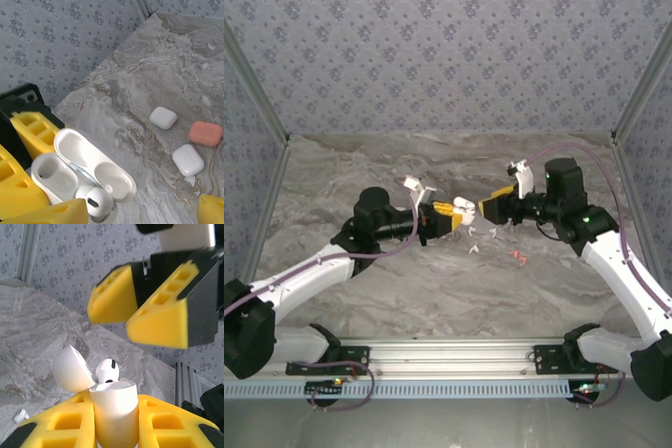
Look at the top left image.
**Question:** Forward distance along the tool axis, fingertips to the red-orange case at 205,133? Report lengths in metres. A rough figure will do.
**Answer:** 0.27m forward.

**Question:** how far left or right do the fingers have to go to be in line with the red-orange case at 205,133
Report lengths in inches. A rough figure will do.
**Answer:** Best guess: 5in right.

